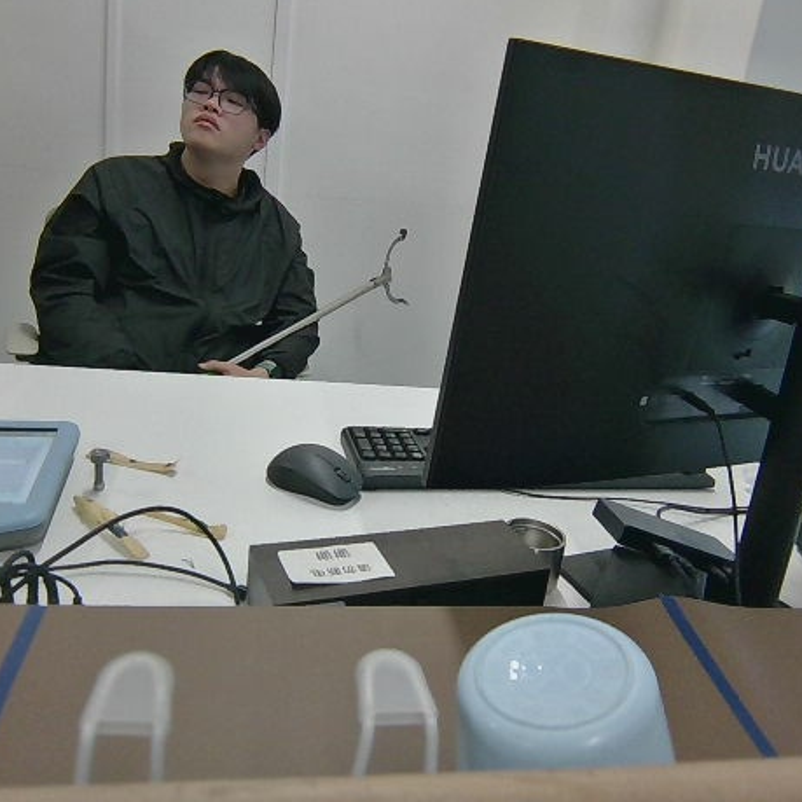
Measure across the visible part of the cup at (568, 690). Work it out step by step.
Actual size ≈ 5.5 cm
Edge pixels: (458, 694), (657, 688)
Size in the image = √((657 − 458)² + (694 − 688)²) = 199 px
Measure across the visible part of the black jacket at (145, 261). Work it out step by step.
Actual size ≈ 53.4 cm
Edge pixels: (32, 273), (300, 246)
Size in the image = √((300 − 32)² + (273 − 246)²) = 269 px
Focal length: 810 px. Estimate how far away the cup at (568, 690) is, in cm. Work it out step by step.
Depth = focal length × actual size / size in the image = 810 × 5.5 / 199 = 22.4 cm
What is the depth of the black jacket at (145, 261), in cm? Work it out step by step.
Depth = focal length × actual size / size in the image = 810 × 53.4 / 269 = 160.8 cm
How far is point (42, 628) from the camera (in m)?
0.45
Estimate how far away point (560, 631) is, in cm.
24.7
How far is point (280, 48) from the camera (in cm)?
214.8
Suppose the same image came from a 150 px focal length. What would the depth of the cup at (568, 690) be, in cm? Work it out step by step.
Depth = focal length × actual size / size in the image = 150 × 5.5 / 199 = 4.1 cm
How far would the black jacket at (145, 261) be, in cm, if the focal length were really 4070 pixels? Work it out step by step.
Depth = focal length × actual size / size in the image = 4070 × 53.4 / 269 = 807.9 cm
